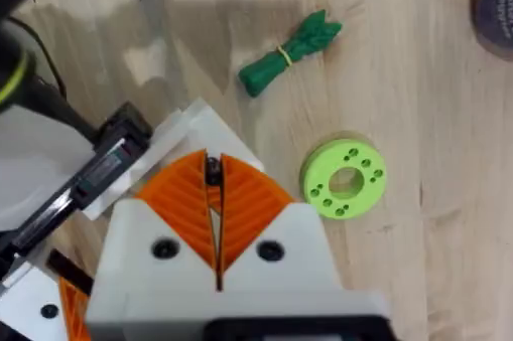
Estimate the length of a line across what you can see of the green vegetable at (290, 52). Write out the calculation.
True span ≈ 9.6 cm
Endpoints: (245, 89), (330, 21)
Span in the image = √((330 − 245)² + (89 − 21)²) = 109 px
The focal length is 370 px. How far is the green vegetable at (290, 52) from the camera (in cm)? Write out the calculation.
Distance = focal length × true span ÷ span in the image = 370 × 9.6 ÷ 109 = 32.6 cm
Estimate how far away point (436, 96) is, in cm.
38.5
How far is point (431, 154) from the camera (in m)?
0.41
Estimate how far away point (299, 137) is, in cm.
39.2
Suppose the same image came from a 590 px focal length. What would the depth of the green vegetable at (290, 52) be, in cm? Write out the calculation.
Distance = focal length × true span ÷ span in the image = 590 × 9.6 ÷ 109 = 52.0 cm
